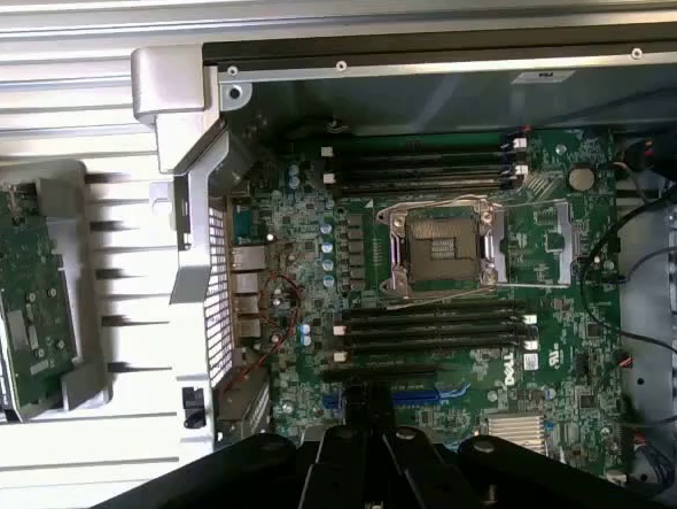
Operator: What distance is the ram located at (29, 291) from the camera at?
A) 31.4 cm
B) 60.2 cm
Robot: A
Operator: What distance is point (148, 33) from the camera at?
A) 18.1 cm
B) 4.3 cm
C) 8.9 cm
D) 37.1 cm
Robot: D
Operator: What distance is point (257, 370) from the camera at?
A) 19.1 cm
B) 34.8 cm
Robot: B
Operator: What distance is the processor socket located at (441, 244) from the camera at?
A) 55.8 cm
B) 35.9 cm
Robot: B
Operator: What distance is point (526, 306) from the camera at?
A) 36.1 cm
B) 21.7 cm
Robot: A
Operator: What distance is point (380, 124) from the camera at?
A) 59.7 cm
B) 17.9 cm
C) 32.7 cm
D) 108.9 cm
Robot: C
